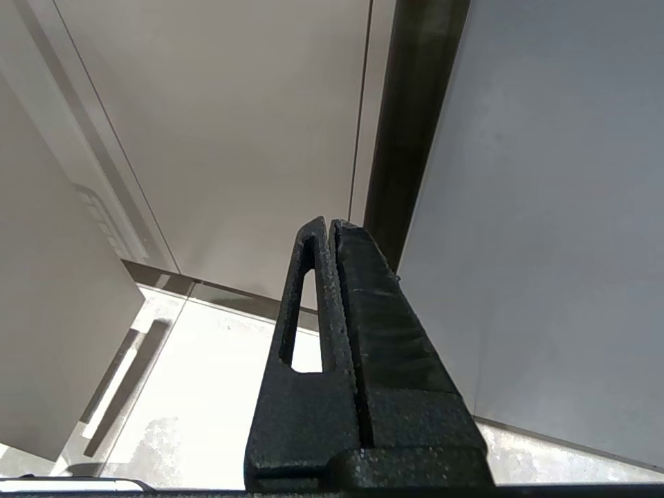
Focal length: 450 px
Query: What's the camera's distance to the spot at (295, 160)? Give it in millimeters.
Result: It's 506 mm away.
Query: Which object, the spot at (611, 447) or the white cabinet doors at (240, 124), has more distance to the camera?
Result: The more distant is the spot at (611, 447).
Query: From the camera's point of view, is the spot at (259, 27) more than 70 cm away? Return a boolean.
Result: False
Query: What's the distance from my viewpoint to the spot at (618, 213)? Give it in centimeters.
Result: About 34.6 cm from the camera.
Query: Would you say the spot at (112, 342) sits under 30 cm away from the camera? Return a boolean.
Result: False
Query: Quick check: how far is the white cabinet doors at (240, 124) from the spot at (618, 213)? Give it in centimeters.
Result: ~35.7 cm
